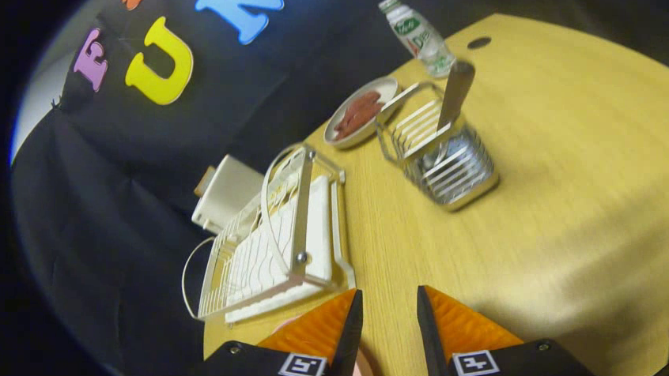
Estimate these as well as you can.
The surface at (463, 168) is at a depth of 19.4 centimetres.
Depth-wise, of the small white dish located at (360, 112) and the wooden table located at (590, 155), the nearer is the wooden table.
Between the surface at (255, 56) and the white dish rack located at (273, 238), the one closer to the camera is the white dish rack located at (273, 238).
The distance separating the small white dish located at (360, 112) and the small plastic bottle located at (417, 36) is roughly 22.2 centimetres.
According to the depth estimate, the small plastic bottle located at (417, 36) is 33.2 centimetres from the camera.
